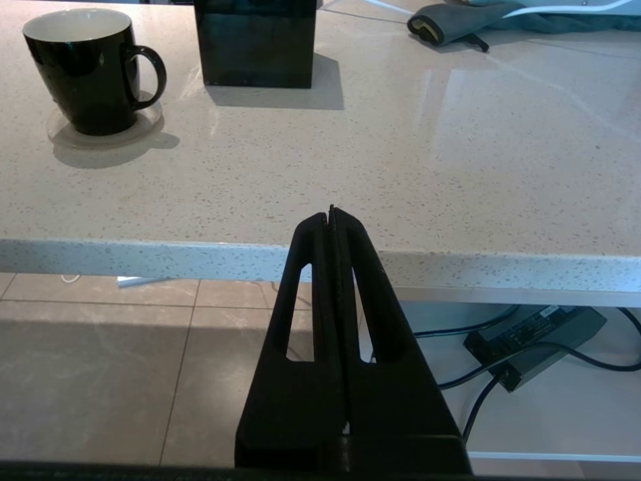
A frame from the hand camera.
(1) Which of the spot at (530, 121) and the counter near (465, 168) is at the greater distance from the camera?
Solution: The spot at (530, 121)
(2) Work out how far the spot at (200, 166) is from the camera's viewpoint. Answer in centimetres. Roughly is fine.
Solution: ~37 cm
(3) The spot at (319, 204) is how far from the camera? Answer in centimetres. Roughly is fine.
Solution: ~34 cm
(4) Is the spot at (500, 214) further away from the camera than the spot at (170, 67)? Reply YES or NO.
Solution: NO
(5) So how far away from us is the spot at (503, 64) in this picture? Answer in centimetres. Roughly is fine.
Solution: ~55 cm
(6) Give me the depth of the spot at (510, 173). Answer in centimetres. Roughly is fine.
Solution: ~39 cm
(7) Can you measure the counter near (465, 168) to the spot at (500, 214)? Answer in centimetres. Roughly is fine.
Solution: ~6 cm
